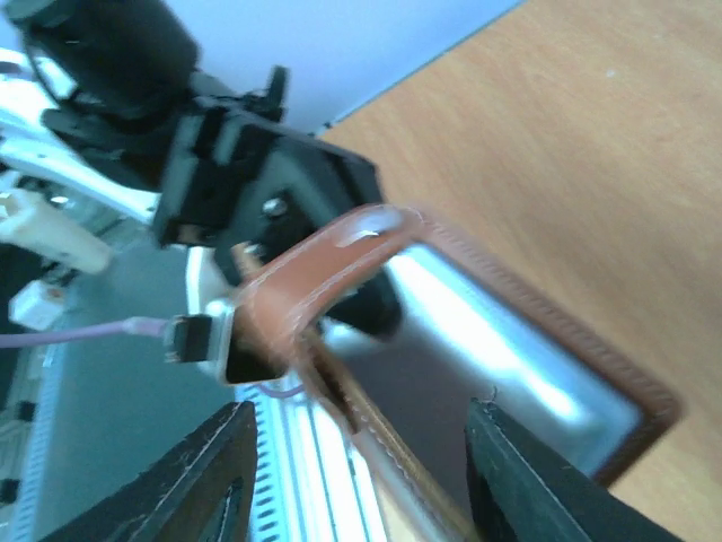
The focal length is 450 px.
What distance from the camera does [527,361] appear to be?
12.1 centimetres

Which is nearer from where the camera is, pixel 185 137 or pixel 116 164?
pixel 185 137

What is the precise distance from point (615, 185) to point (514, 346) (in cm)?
36.4

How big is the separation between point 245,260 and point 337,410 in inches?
2.96

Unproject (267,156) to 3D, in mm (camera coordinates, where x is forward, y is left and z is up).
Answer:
(172, 35, 43)

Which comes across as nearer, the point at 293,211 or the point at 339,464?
the point at 293,211

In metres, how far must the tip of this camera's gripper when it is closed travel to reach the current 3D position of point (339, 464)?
0.350

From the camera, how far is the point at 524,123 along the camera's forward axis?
50.0cm

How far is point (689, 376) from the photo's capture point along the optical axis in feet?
1.041

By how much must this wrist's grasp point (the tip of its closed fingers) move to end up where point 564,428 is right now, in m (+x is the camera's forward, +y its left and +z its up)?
(0.016, -0.052, -0.007)

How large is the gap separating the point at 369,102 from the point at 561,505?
0.666 meters

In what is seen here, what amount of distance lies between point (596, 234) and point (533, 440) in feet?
1.259

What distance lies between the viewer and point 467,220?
18.63 inches

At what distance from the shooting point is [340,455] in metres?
0.415

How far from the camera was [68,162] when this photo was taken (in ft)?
1.297

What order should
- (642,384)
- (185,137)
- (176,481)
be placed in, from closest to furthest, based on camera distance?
(176,481), (642,384), (185,137)

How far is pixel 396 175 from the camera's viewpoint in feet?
1.823

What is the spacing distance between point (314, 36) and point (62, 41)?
0.518 metres

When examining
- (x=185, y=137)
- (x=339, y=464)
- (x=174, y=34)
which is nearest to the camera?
(x=185, y=137)

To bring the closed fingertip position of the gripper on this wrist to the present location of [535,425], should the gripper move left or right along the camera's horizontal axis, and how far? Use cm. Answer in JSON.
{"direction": "right", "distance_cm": 4.6}

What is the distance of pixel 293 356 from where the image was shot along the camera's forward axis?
0.441 ft

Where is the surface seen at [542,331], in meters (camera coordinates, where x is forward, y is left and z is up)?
(0.123, -0.051, -0.018)

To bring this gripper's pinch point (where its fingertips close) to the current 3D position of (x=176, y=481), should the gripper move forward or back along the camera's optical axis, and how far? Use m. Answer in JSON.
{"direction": "back", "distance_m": 0.035}

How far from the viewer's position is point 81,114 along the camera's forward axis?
25.8 centimetres

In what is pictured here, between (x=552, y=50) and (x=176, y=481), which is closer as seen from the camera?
(x=176, y=481)

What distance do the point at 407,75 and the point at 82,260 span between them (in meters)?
0.607

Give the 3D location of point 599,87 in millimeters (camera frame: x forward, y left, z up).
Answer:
(475, -262, 195)
